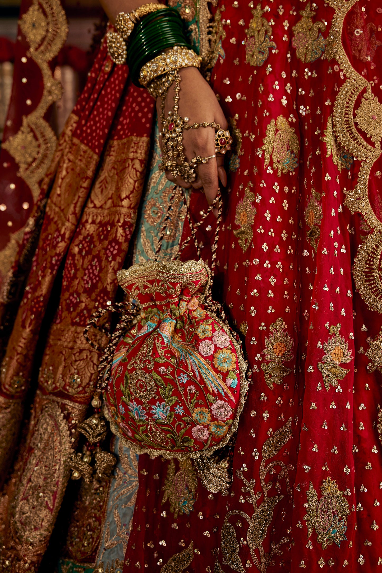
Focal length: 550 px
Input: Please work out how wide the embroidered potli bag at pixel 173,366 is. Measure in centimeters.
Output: 14.6 centimeters
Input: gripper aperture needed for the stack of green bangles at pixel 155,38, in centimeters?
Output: 6.6 centimeters
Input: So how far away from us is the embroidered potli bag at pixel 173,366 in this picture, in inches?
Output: 21.7 inches
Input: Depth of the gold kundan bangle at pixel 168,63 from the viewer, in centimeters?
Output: 61.1 centimeters
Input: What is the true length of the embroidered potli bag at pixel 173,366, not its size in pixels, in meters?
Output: 0.284 meters
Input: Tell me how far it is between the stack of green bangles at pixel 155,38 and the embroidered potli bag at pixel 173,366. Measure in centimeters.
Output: 36.5 centimeters
